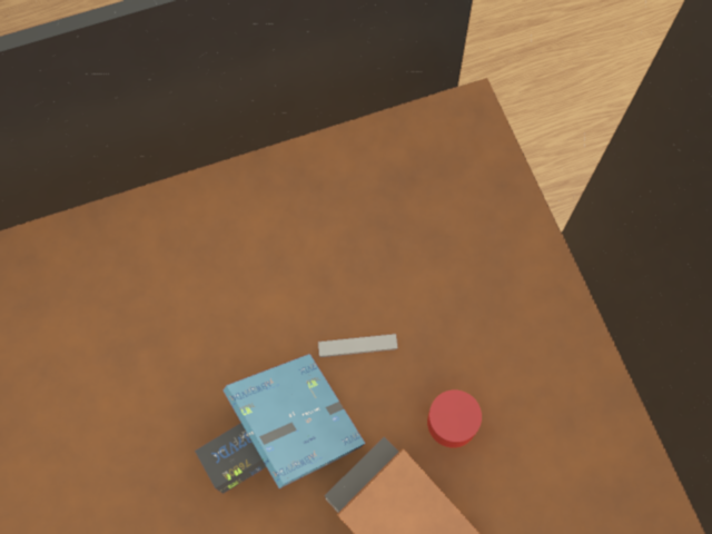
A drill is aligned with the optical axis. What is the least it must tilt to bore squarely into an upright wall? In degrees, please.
69
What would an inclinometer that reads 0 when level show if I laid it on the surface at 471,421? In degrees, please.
0
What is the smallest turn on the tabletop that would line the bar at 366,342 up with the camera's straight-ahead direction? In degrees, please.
87
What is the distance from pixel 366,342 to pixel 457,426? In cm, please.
15.2
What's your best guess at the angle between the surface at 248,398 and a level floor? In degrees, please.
34
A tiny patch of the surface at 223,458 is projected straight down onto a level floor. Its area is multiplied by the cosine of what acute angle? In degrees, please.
0
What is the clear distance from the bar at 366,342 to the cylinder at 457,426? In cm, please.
7.9
